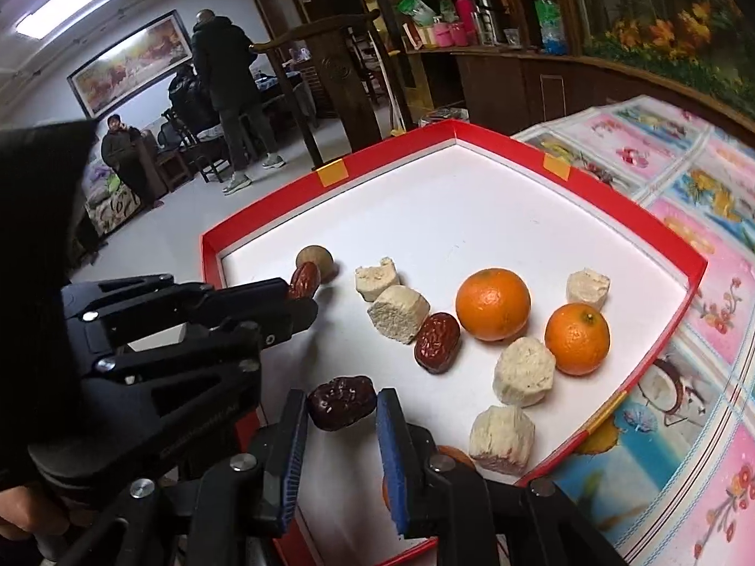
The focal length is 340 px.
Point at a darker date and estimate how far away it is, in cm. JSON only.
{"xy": [342, 402], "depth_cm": 11.6}
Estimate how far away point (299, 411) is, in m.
0.104
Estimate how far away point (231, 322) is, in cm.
14.1
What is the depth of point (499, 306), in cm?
12.7
